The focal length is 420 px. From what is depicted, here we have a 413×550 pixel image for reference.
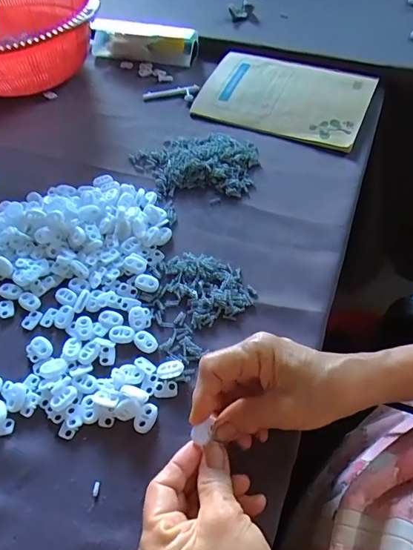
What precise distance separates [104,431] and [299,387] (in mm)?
156

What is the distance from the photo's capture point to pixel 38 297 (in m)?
0.39

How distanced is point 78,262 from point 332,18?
610 millimetres

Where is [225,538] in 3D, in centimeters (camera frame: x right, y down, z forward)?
(1.0, 14.0, 21.5)

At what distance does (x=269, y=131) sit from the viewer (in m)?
0.52

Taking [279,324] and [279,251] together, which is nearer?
[279,324]

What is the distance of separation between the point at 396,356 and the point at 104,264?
267 millimetres

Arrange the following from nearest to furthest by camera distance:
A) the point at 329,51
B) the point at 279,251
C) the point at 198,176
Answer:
the point at 279,251
the point at 198,176
the point at 329,51

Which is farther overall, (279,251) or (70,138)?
(70,138)

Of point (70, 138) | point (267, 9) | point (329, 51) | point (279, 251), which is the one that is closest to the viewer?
point (279, 251)

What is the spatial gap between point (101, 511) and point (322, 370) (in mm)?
181

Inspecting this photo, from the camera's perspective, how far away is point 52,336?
0.36 meters

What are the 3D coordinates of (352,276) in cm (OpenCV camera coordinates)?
(31.1, 0.5, 88.0)

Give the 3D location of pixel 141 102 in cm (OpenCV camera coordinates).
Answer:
(-8.7, -23.1, 57.0)

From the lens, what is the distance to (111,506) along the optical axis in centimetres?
28.4

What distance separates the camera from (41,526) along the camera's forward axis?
0.28 meters

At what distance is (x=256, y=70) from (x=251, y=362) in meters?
0.46

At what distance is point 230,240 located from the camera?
422 millimetres

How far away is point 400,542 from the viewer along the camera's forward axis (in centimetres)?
22.8

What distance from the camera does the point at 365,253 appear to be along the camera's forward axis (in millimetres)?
812

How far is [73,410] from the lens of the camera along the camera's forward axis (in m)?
0.32

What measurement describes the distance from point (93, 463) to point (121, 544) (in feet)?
0.19

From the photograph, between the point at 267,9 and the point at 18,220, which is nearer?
the point at 18,220
